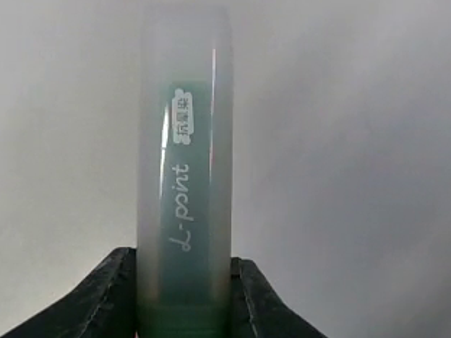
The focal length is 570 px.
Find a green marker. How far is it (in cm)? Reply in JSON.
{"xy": [185, 127], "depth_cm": 13.0}
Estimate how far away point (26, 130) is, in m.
0.300
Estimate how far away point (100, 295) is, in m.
0.111
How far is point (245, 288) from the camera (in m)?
0.116
